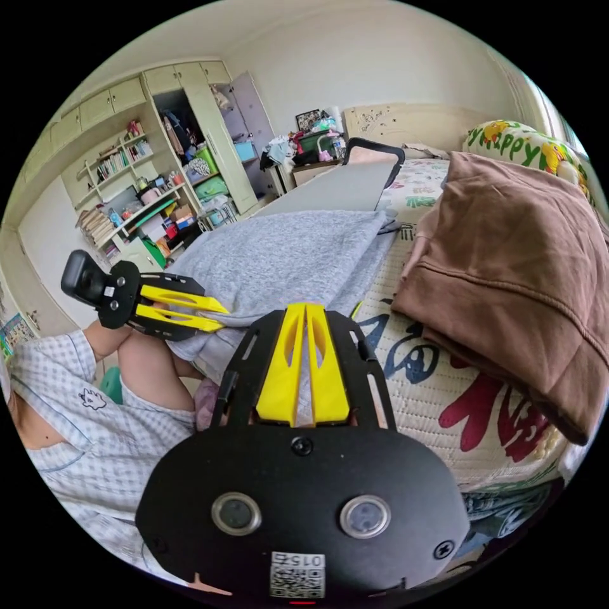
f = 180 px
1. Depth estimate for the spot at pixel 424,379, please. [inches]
5.2 in from the camera.
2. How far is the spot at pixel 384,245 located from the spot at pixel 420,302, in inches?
6.0 in or so.
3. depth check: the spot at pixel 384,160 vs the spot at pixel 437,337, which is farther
The spot at pixel 384,160 is further away.
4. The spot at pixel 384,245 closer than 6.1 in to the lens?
No
